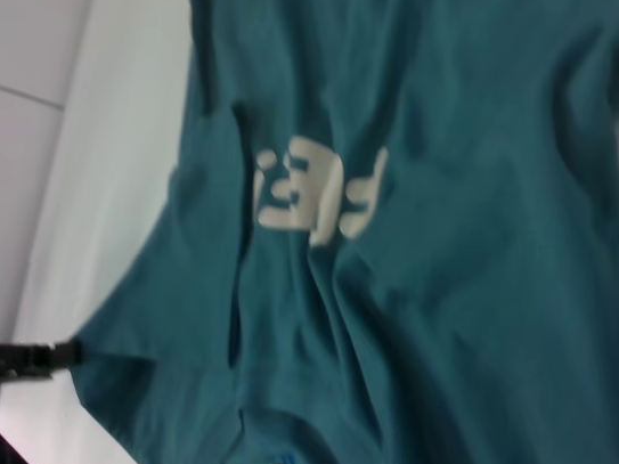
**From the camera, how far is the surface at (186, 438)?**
45.7 cm

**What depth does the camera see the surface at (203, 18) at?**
59.4 cm

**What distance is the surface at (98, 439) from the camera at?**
58.9 cm

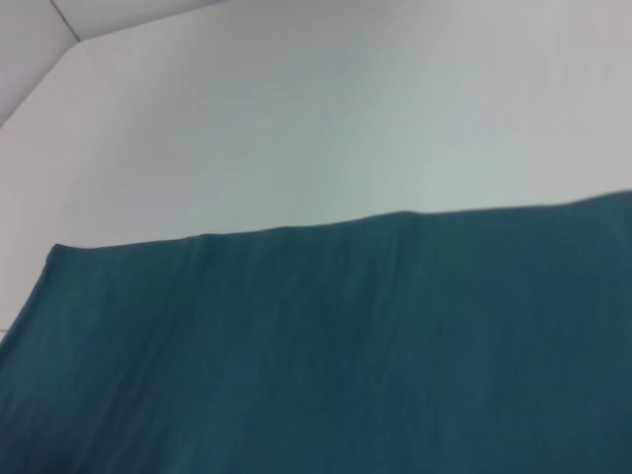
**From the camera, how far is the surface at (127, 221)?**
62.4 cm

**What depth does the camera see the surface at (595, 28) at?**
54.2 cm

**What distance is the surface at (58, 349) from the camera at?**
50.9 cm

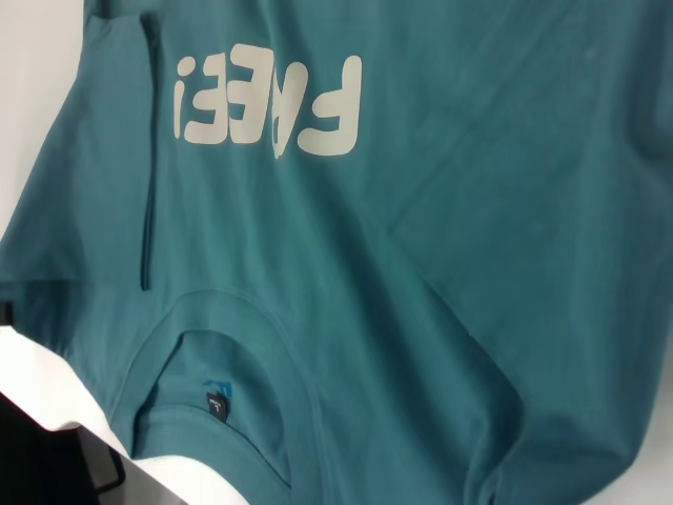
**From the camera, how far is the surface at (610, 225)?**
21.1 cm

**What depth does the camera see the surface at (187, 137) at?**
39.2 cm

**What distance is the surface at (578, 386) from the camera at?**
21.6 cm

